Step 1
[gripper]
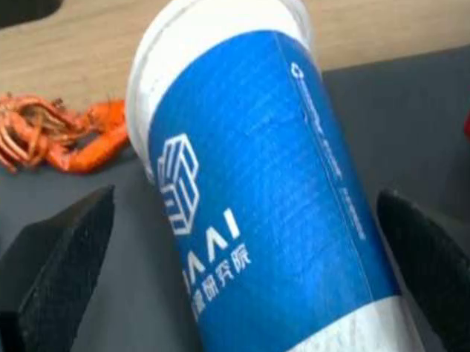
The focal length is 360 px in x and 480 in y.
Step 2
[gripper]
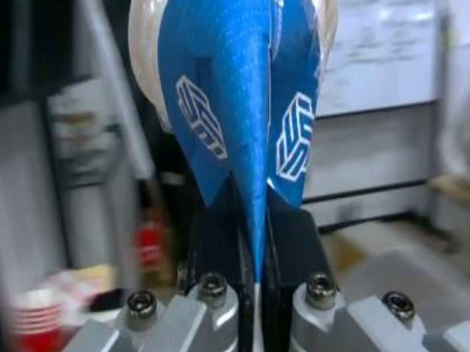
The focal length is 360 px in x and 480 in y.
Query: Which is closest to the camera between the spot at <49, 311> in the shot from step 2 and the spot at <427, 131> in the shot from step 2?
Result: spot at <49, 311> in the shot from step 2
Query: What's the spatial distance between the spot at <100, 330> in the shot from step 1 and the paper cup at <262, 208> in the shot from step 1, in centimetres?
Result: 9.8
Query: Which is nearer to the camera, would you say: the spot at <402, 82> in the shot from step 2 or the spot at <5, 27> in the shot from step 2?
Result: spot at <5, 27> in the shot from step 2
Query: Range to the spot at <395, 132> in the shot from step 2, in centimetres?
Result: 293.0
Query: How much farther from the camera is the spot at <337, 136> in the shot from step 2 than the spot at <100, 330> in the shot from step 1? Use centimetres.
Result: 265.9
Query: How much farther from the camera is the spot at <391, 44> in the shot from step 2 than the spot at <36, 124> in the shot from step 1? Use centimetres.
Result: 233.2
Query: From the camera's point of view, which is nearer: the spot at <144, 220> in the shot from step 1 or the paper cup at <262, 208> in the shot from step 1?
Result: paper cup at <262, 208> in the shot from step 1
